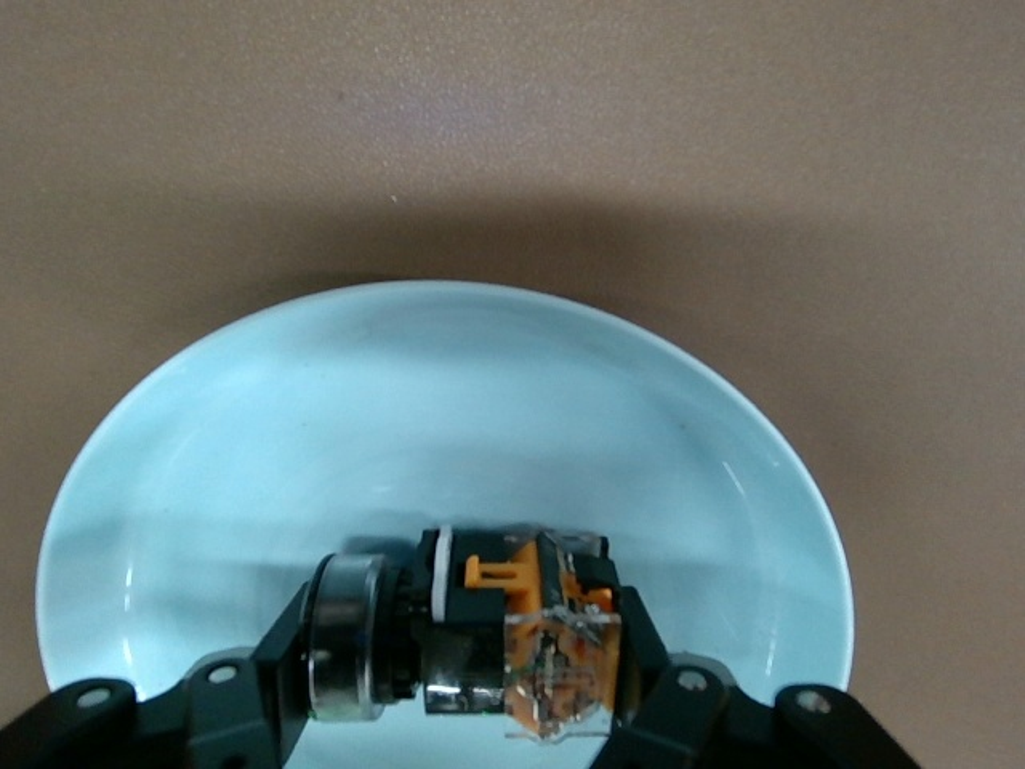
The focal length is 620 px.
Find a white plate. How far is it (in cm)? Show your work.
Pixel: (349, 417)
Opposite edges: (62, 487), (819, 493)
Size in the image = √((819 - 62)² + (493 - 487)²) = 757 px
Actual size ≈ 15.4 cm
Distance from the camera = focal length · actual size / size in the image = 620 · 15.4 / 757 = 12.6 cm
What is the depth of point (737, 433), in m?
0.127
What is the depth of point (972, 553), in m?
0.153
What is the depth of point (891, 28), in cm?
11.7
